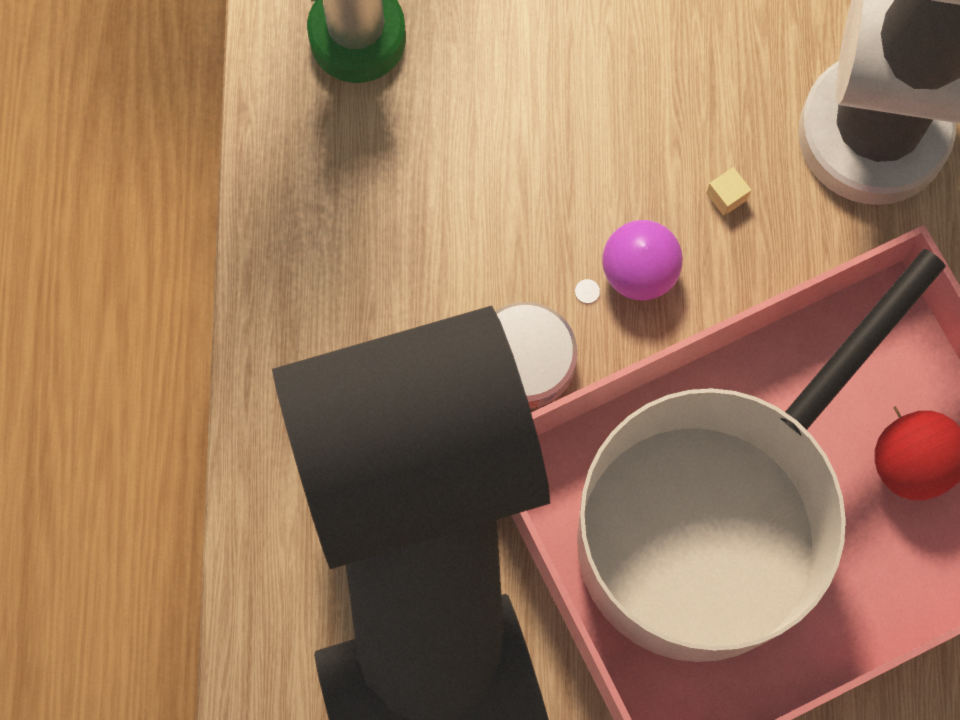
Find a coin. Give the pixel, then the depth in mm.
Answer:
[587,291], 1564 mm

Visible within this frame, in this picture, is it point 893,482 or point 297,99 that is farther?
point 297,99

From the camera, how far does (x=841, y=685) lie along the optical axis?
1469 millimetres

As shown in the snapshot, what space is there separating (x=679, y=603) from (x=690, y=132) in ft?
1.344

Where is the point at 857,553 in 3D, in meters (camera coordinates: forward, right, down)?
(1.505, 0.307, 0.157)

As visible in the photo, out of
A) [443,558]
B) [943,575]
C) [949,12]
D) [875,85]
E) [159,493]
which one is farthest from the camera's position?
[159,493]

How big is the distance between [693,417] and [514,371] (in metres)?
0.650

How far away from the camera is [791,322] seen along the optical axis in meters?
1.556

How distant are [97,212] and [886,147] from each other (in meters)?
1.183

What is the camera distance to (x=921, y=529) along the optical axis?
1510mm

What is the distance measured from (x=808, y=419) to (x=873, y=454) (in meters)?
0.135

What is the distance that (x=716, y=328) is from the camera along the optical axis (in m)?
1.480

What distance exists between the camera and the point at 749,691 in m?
1.477

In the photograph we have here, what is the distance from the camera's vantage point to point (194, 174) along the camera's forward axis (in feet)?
7.832

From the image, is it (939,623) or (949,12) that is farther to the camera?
(939,623)

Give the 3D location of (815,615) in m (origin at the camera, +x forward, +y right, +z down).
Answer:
(1.492, 0.270, 0.206)

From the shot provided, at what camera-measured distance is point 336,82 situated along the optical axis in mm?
1615

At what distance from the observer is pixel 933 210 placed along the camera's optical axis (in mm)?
1585

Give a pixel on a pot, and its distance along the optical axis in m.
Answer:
[724, 506], 1.511 m
